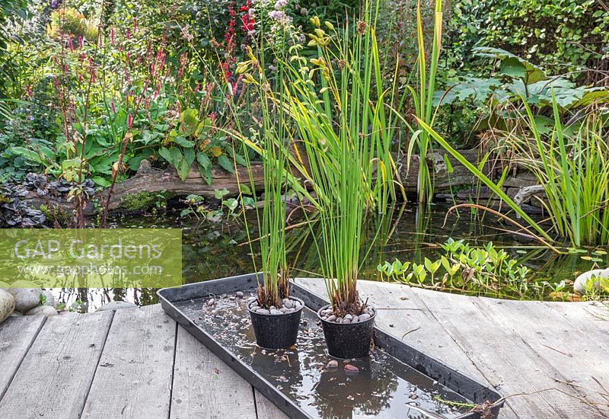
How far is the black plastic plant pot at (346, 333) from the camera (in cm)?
152.3
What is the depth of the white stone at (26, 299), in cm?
216.6
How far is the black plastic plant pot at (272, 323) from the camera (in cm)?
158.8
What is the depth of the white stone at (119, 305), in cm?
234.2
